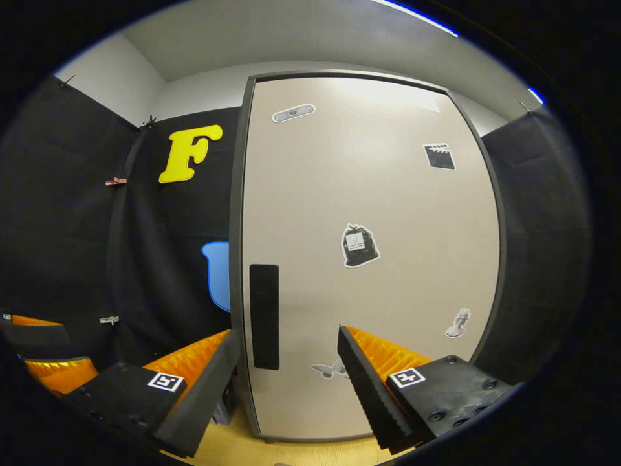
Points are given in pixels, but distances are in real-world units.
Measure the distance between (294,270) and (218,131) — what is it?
834 millimetres

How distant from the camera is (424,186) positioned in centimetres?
22.4

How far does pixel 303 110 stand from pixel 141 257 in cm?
82.4

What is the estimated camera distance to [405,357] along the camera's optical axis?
85 millimetres

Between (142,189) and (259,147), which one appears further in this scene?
(142,189)

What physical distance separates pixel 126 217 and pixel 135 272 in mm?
279

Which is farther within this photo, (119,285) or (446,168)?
(119,285)

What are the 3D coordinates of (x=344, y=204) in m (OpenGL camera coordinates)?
(0.039, 0.037, -0.231)

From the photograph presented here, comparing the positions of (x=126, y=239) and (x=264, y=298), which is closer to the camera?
(x=264, y=298)

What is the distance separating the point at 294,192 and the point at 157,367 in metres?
0.227

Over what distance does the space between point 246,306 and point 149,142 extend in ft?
3.545

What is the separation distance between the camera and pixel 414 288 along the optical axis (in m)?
0.213

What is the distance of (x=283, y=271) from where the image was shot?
0.225 m

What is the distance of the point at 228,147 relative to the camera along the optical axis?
717mm

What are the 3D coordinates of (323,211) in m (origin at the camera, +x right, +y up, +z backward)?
(0.015, 0.027, -0.231)

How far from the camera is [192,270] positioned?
62.9 cm

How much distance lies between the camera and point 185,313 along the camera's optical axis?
0.599m

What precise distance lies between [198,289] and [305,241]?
58.0 cm

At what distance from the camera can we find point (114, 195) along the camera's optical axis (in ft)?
1.998

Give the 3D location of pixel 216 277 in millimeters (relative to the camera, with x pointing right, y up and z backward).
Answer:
(-296, -163, -592)

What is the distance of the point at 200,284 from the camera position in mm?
619
